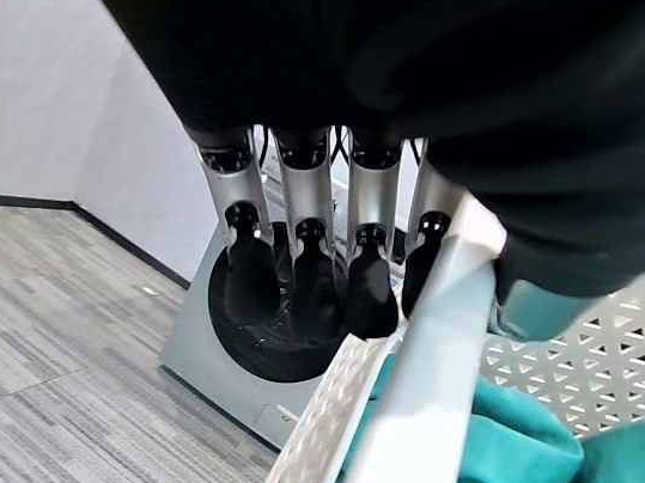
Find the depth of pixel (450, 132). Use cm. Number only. 6.7
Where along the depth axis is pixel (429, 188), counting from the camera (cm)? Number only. 11.6
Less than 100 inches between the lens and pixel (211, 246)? yep
